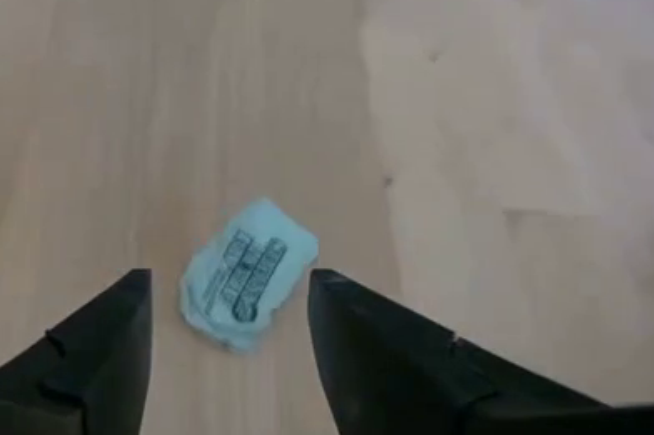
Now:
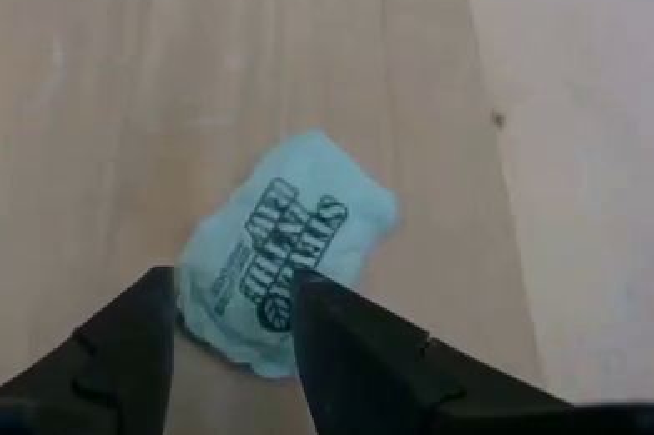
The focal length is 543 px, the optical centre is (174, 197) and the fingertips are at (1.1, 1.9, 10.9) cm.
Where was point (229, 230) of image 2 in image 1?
[211, 261]
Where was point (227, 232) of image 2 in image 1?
[210, 262]
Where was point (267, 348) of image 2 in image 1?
[238, 334]
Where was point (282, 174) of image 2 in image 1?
[244, 224]
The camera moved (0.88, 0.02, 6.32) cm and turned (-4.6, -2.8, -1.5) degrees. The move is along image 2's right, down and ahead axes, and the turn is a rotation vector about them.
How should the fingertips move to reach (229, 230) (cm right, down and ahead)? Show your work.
In image 1: (211, 261)
Lens distortion: small, but there's too little parallax to triangulate reliably
Estimated depth: about 11.4 cm
Right of the camera = (x - centre x) * depth / focal length = (229 - 174) * 11.4 / 543 = 1.2 cm
Down from the camera = (y - centre y) * depth / focal length = (230 - 197) * 11.4 / 543 = 0.7 cm
Offset = (right, down, depth) - fingertips = (1.2, 0.7, 11.4) - (1.1, 1.9, 10.9) = (0.1, -1.2, 0.5) cm
If I closed now, would that point be between the fingertips? maybe
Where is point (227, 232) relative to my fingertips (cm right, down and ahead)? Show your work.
In image 1: (210, 262)
Lens distortion: small, but there's too little parallax to triangulate reliably
Estimated depth: about 11.4 cm
Right of the camera = (x - centre x) * depth / focal length = (227 - 174) * 11.4 / 543 = 1.1 cm
Down from the camera = (y - centre y) * depth / focal length = (232 - 197) * 11.4 / 543 = 0.7 cm
Offset = (right, down, depth) - fingertips = (1.1, 0.7, 11.4) - (1.1, 1.9, 10.9) = (0.0, -1.2, 0.5) cm
If I closed now, would that point be between the fingertips? maybe
